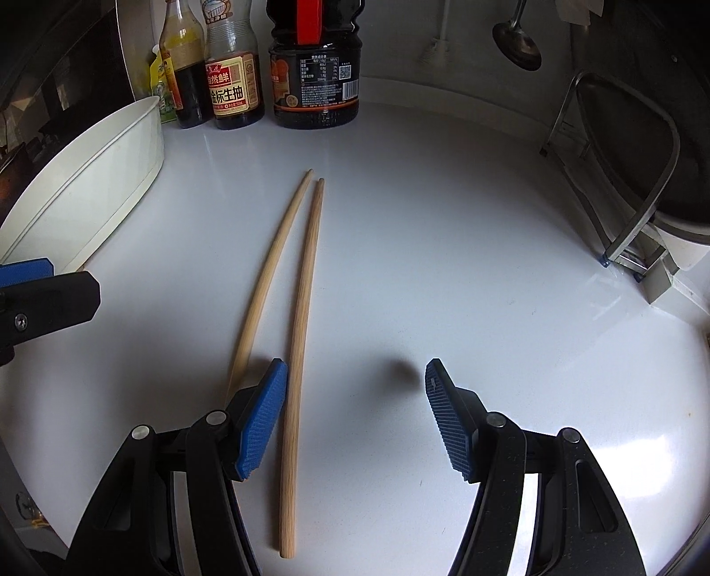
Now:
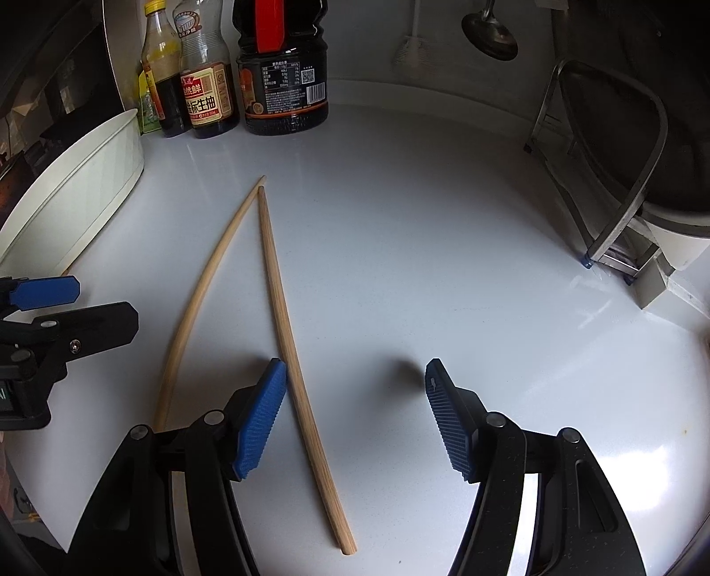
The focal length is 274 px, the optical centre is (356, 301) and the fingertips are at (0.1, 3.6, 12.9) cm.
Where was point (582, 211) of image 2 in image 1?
[599, 215]
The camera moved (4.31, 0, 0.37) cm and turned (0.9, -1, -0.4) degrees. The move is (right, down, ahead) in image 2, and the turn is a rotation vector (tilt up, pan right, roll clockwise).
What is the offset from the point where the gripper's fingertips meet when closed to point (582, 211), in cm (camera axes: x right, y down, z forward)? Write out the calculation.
Same point in image 1: (599, 215)
Lens distortion: too large to triangulate
Depth ≈ 17.6 cm
Right of the camera ≈ 20.7 cm
Down from the camera ≈ -8.3 cm
From the fingertips = (right, down, depth) - fingertips = (20.7, -8.3, 17.6) - (0.1, 3.6, 12.9) = (20.6, -11.9, 4.7) cm
Between the fingers? no
